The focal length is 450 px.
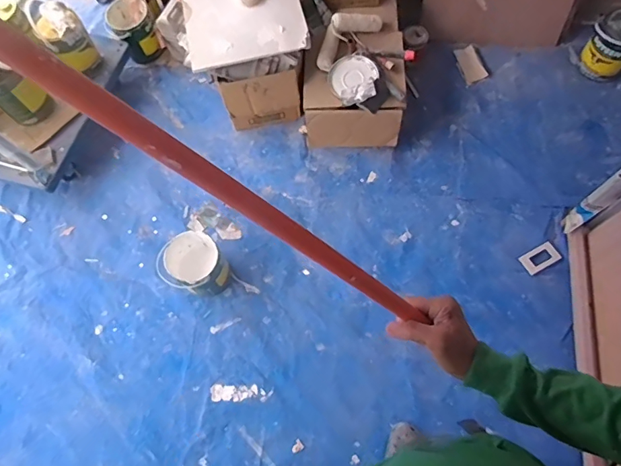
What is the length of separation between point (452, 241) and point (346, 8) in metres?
0.954

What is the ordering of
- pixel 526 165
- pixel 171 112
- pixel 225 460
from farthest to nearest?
pixel 171 112 → pixel 526 165 → pixel 225 460

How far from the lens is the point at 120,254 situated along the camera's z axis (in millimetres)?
1637

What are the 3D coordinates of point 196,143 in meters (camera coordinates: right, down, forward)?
(-0.475, -0.370, 1.852)

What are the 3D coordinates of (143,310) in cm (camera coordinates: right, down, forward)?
(-58.9, 27.2, 157.0)

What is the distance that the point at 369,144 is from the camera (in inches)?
68.95

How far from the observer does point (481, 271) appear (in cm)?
157.8

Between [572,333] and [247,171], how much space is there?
126.4cm

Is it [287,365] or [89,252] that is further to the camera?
[89,252]

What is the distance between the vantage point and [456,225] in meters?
1.642

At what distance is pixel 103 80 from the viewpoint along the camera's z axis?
175.2 cm

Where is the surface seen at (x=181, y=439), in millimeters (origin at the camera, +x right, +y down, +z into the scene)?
(-408, 650, 1406)

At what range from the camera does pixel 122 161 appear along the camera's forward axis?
1.810 metres

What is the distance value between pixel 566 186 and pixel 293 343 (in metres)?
1.149

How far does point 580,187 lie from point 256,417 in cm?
140.8

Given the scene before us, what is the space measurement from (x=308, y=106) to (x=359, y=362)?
3.001 ft

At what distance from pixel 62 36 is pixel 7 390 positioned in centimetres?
123.1

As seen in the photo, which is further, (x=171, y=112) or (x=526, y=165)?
(x=171, y=112)

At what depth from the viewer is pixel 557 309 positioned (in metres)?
1.502

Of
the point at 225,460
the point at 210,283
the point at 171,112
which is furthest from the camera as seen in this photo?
the point at 171,112

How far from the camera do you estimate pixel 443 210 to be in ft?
5.460

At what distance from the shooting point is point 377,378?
1452mm

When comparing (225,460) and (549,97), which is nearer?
(225,460)
